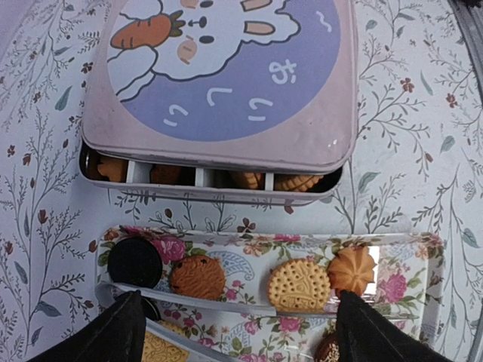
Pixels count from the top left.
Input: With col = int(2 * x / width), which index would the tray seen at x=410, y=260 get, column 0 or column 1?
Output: column 1
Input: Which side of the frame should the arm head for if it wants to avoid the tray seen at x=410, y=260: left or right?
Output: left
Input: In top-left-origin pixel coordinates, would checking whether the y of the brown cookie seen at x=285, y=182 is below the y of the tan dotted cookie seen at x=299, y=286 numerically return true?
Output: yes
